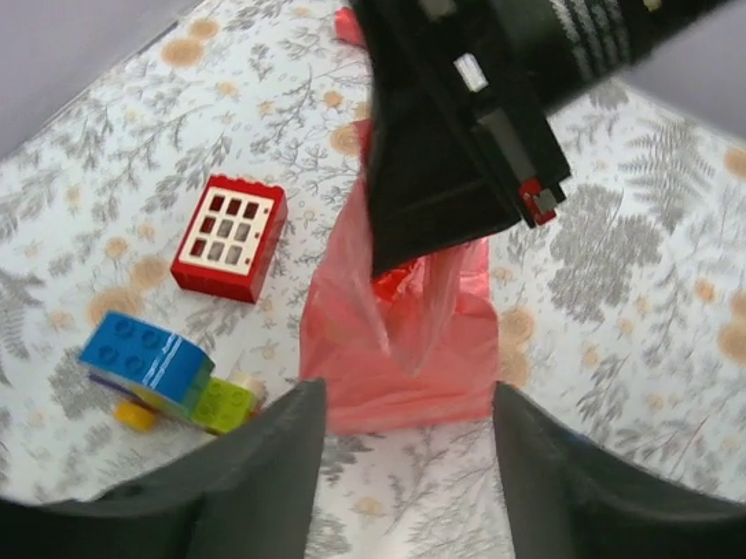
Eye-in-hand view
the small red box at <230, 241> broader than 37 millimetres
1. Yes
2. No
1
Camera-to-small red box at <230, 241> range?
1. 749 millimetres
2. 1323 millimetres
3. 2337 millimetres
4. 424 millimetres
4
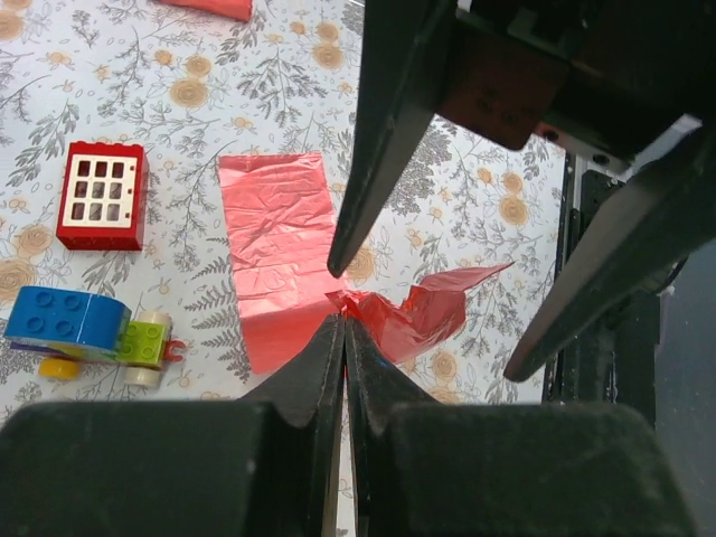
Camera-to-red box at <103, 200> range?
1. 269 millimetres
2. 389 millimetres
2
